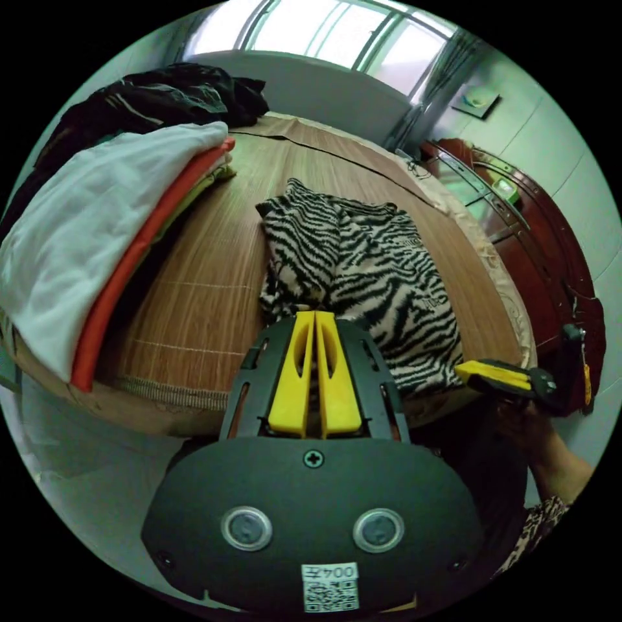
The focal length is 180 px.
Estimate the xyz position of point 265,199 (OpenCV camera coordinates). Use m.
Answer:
(-0.104, -0.263, 0.354)

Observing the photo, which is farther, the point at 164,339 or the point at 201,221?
the point at 201,221

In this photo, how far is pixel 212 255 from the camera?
0.25m

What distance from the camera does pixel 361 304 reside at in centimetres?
25.2

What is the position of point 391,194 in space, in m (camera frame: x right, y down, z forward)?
(0.348, -0.540, 0.662)

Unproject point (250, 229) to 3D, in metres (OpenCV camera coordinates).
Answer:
(-0.112, -0.158, 0.297)

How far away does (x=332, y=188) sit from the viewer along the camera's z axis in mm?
483

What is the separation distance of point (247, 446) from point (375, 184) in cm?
90.4

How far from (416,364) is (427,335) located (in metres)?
0.05

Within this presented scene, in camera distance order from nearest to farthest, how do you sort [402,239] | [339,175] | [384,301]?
[384,301] < [402,239] < [339,175]

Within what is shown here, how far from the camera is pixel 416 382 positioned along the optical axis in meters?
0.23

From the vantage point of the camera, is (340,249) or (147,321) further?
(340,249)

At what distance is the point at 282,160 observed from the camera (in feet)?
1.59

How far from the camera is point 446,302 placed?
33.4 centimetres

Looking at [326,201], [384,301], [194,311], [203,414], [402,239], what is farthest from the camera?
[402,239]

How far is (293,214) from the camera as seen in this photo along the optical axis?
28.0 centimetres

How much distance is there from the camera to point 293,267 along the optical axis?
8.69 inches

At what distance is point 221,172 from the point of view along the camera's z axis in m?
0.30

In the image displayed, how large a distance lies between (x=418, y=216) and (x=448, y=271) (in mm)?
315

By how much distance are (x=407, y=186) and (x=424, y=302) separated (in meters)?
1.01

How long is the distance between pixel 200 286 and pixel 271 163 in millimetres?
497

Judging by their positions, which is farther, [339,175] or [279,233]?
[339,175]

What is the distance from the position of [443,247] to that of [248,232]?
73.6cm
